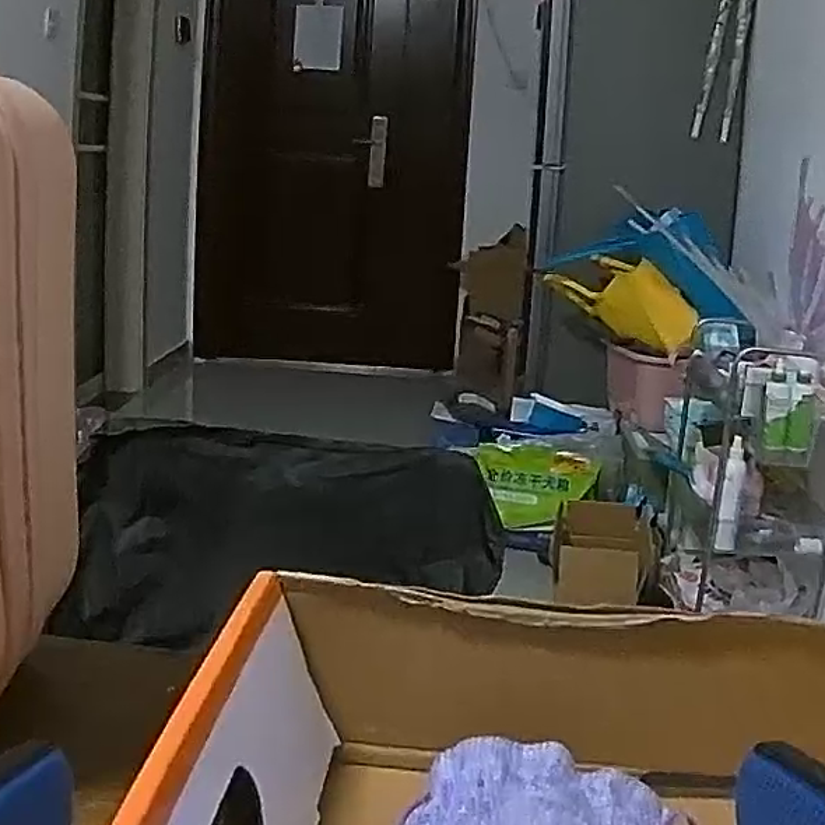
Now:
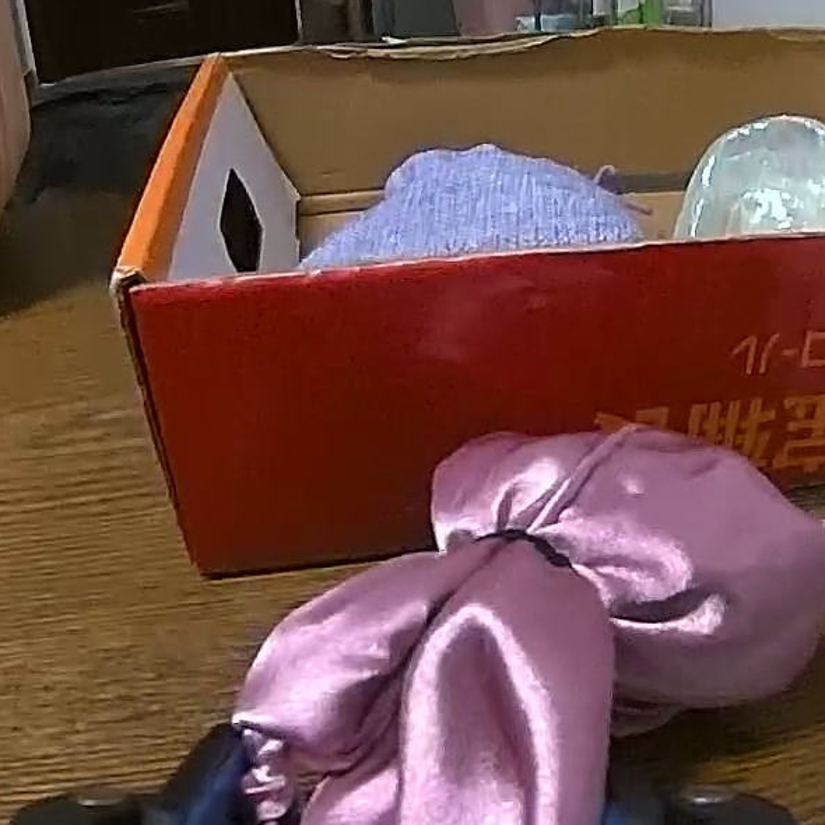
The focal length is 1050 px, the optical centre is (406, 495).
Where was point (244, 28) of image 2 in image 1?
[404, 345]
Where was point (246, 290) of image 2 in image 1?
out of view
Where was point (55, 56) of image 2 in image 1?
[219, 333]
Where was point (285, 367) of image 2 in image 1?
out of view
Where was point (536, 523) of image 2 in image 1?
out of view
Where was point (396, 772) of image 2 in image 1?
out of view
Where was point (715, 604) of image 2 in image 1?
out of view
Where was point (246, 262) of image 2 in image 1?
out of view
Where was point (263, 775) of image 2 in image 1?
out of view
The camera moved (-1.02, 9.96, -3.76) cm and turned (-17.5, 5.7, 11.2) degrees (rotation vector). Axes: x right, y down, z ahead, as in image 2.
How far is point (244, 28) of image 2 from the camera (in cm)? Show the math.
Match in image 1: (404, 345)
Lens distortion: too large to triangulate
Estimated depth: about 432.1 cm
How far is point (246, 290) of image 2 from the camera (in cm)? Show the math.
Match in image 1: out of view, so can't triangulate
Estimated depth: about 18.6 cm
